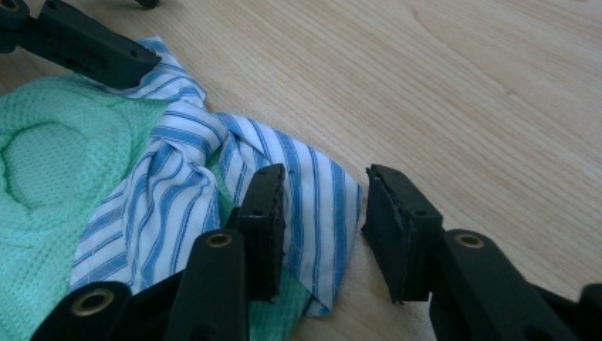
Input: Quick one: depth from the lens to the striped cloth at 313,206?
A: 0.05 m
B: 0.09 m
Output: B: 0.09 m
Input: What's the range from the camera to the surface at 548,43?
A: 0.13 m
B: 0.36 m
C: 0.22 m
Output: A: 0.13 m
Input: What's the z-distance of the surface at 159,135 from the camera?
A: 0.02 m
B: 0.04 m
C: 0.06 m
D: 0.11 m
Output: D: 0.11 m
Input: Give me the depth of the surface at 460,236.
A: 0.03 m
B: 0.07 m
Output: B: 0.07 m
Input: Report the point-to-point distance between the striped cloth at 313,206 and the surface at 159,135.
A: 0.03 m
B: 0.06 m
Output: B: 0.06 m
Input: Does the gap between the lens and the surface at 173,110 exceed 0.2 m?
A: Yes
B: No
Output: B: No
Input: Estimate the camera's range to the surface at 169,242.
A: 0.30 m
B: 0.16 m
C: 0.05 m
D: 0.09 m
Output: D: 0.09 m
